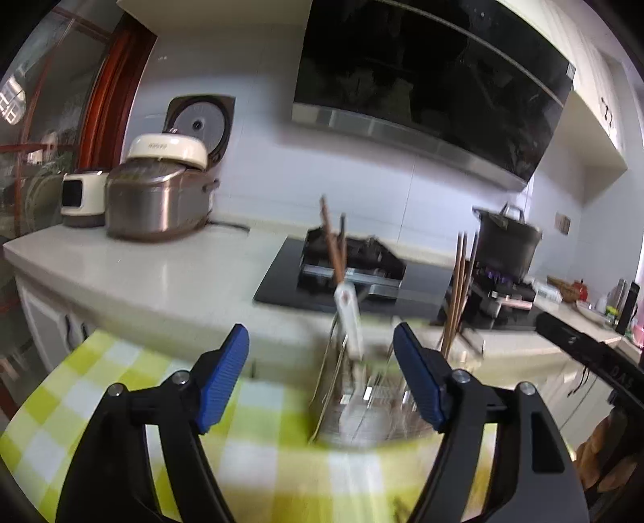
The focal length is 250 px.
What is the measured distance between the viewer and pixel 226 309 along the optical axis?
30.1cm

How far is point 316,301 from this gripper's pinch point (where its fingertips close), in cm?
23.7

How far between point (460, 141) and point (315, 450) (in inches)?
33.53

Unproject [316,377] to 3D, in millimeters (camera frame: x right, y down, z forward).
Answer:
(-7, 148, 304)

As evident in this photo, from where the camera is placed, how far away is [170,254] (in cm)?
44.2

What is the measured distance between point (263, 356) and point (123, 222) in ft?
1.486

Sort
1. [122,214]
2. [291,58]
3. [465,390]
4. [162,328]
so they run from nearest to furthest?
[465,390], [162,328], [122,214], [291,58]

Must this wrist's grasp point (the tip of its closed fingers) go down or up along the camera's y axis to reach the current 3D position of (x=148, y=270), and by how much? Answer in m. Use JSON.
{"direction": "up", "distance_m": 0.026}

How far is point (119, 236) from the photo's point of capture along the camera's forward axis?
1.475 feet

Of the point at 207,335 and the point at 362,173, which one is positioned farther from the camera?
the point at 362,173

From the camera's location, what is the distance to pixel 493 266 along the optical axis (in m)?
0.542

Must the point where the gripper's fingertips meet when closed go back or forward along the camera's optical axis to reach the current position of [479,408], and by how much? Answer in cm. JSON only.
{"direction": "back", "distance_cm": 7.5}

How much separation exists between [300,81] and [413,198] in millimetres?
537

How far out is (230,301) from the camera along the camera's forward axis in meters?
0.322

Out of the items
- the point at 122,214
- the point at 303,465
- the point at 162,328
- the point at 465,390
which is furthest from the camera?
the point at 122,214

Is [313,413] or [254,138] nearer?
[313,413]

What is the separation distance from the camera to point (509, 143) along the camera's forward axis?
59.1 cm

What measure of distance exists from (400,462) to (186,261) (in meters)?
0.471

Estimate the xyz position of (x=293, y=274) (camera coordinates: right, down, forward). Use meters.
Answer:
(-0.051, 0.018, 0.450)

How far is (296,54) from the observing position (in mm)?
635

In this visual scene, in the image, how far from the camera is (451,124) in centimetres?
59.8

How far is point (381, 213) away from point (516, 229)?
45.6 cm

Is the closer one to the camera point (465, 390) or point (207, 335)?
point (465, 390)

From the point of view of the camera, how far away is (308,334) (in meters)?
0.283

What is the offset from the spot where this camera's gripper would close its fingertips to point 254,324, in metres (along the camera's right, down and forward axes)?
(-0.079, 0.036, 0.152)

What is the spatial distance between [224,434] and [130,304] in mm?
199

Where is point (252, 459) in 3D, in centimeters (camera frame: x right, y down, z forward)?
(-7.1, 20.2, 19.2)
